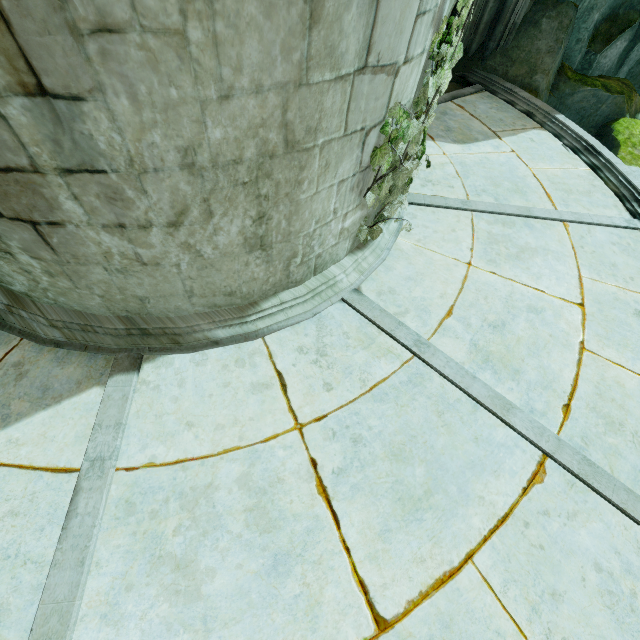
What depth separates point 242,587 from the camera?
219cm

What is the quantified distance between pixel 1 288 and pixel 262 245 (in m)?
2.62

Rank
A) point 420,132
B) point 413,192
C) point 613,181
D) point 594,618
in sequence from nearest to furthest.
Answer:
point 594,618
point 420,132
point 413,192
point 613,181

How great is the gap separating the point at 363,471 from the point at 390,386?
2.70 feet

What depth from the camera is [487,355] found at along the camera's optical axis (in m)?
3.41

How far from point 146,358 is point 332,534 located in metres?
2.22

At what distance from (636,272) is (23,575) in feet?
23.2

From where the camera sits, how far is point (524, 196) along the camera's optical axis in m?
5.13

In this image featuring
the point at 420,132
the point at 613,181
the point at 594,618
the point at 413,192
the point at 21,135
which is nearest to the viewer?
the point at 21,135

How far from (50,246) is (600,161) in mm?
8175

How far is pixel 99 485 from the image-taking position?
2.40m

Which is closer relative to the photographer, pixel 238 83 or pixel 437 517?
pixel 238 83

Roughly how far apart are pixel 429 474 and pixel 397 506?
0.39 metres

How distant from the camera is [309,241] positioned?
9.82ft

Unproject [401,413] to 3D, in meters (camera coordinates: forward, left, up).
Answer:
(2.97, -0.76, -0.87)

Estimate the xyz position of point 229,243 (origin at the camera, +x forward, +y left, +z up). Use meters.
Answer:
(2.52, 0.71, 0.60)

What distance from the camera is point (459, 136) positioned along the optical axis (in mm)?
6031

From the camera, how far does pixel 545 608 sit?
228cm

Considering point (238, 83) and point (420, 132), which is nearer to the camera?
point (238, 83)

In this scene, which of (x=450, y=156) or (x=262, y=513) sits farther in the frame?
(x=450, y=156)

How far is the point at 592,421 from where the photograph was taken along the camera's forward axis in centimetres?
311

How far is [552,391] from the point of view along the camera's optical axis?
3.24 meters

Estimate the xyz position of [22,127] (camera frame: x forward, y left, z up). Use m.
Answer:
(1.62, 1.51, 0.98)
